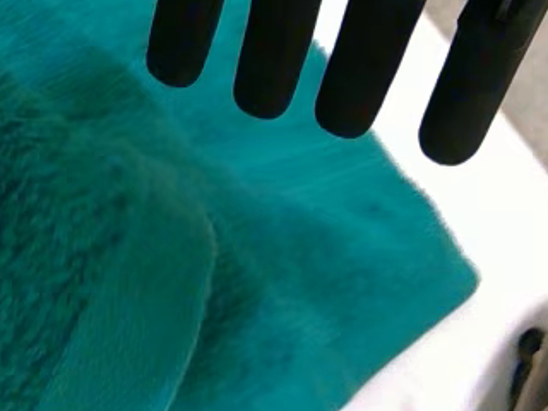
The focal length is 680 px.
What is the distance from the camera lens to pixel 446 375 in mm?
279

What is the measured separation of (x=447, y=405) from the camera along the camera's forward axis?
0.881 ft

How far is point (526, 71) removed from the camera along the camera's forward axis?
57.0 centimetres

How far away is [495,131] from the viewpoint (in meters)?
0.539

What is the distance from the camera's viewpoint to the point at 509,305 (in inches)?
14.20

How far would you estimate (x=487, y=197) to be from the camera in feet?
1.419

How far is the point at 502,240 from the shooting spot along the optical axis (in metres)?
0.407

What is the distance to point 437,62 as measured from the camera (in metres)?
0.531
